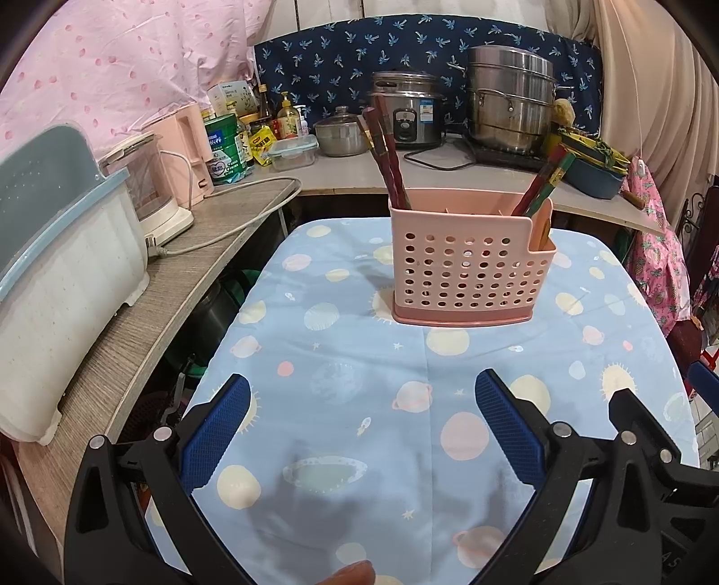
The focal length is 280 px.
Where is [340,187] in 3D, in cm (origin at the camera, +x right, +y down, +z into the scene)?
(-4.3, -22.8, 57.9)

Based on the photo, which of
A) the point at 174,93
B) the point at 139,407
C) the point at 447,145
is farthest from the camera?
the point at 447,145

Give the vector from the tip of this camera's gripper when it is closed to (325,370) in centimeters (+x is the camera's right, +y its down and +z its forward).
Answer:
(-3.8, 5.0, 15.9)

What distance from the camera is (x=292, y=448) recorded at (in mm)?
225

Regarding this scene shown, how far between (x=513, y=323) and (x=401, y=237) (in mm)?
183

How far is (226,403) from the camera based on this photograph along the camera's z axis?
8.3 cm

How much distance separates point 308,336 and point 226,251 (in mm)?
185

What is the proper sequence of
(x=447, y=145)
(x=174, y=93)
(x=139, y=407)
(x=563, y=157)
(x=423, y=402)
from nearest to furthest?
(x=563, y=157) < (x=423, y=402) < (x=139, y=407) < (x=174, y=93) < (x=447, y=145)

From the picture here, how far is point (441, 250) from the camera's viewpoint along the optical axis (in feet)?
0.833

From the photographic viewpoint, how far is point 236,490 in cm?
19.0

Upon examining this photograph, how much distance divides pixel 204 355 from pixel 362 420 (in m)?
0.424

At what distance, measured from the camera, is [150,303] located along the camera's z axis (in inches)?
11.98

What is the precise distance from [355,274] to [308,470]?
27.4 centimetres

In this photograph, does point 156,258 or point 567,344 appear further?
point 156,258

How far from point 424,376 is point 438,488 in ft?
0.383

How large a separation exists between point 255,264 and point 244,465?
0.578 meters

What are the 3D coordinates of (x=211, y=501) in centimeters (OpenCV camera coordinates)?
(-14.3, 20.1, 17.8)

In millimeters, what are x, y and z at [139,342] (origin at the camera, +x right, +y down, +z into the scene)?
(-269, 61, 252)

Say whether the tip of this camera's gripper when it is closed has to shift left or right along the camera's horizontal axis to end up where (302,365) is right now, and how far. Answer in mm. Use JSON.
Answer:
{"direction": "left", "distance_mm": 65}

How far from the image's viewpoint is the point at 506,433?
0.240 ft

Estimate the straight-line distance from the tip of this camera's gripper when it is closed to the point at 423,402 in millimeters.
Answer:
153

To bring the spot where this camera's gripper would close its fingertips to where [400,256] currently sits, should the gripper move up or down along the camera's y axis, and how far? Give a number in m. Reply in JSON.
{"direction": "up", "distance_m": 0.070}

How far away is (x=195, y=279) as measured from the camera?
0.333 metres

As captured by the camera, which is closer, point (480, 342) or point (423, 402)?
point (423, 402)

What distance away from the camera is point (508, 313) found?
302mm

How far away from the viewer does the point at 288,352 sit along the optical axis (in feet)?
1.020
